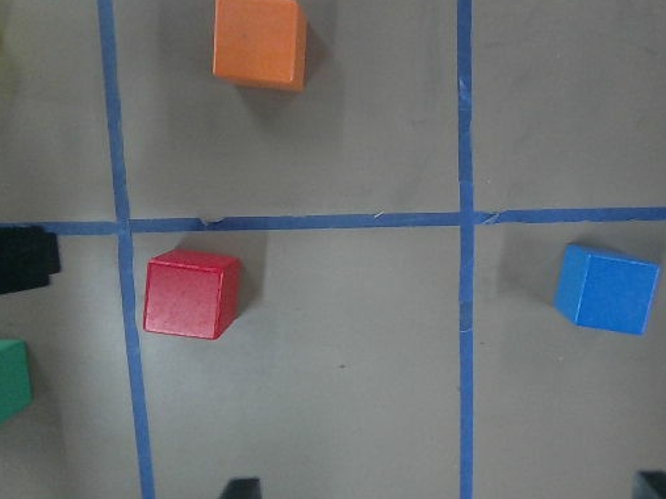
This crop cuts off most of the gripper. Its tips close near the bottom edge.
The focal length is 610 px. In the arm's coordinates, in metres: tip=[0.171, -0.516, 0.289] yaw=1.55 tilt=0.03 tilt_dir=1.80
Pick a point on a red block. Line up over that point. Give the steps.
Red block: at (192, 286)
Spot straight below the gripper: (404, 305)
Error right in the picture ≈ -0.139 m
Error up in the picture ≈ 0.025 m
Picture right, in the arm's axes = (cos(yaw), sin(yaw)) = (cos(1.55), sin(1.55)) = (0.021, 1.000)
Picture up, in the arm's axes = (-sin(yaw), cos(yaw)) = (-1.000, 0.021)
Move = error right × picture right + error up × picture up = -0.139 × (0.021, 1.000) + 0.025 × (-1.000, 0.021) = (-0.028, -0.138) m
Target = tip + move = (0.171, -0.516) + (-0.028, -0.138) = (0.143, -0.654) m
Length of the move = √((-0.028)² + (-0.138)²) = 0.141 m
Lined up before moving (within 0.02 m)? 0.141 ≥ 0.02, so no
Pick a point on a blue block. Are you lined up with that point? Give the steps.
Blue block: at (607, 288)
Spot straight below the gripper: (404, 305)
Error right in the picture ≈ 0.133 m
Error up in the picture ≈ 0.015 m
Picture right, in the arm's axes = (cos(yaw), sin(yaw)) = (cos(1.55), sin(1.55)) = (0.021, 1.000)
Picture up, in the arm's axes = (-sin(yaw), cos(yaw)) = (-1.000, 0.021)
Move = error right × picture right + error up × picture up = 0.133 × (0.021, 1.000) + 0.015 × (-1.000, 0.021) = (-0.012, 0.133) m
Target = tip + move = (0.171, -0.516) + (-0.012, 0.133) = (0.159, -0.383) m
Length of the move = √((-0.012)² + 0.133²) = 0.134 m
Lined up (within 0.02 m)? 0.134 ≥ 0.02, so no
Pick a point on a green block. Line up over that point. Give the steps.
Green block: at (3, 380)
Spot straight below the gripper: (404, 305)
Error right in the picture ≈ -0.280 m
Error up in the picture ≈ -0.039 m
Picture right, in the arm's axes = (cos(yaw), sin(yaw)) = (cos(1.55), sin(1.55)) = (0.021, 1.000)
Picture up, in the arm's axes = (-sin(yaw), cos(yaw)) = (-1.000, 0.021)
Move = error right × picture right + error up × picture up = -0.280 × (0.021, 1.000) + (-0.039) × (-1.000, 0.021) = (0.033, -0.281) m
Target = tip + move = (0.171, -0.516) + (0.033, -0.281) = (0.204, -0.797) m
Length of the move = √(0.033² + (-0.281)²) = 0.283 m
Lined up before moving (within 0.02 m)? 0.283 ≥ 0.02, so no
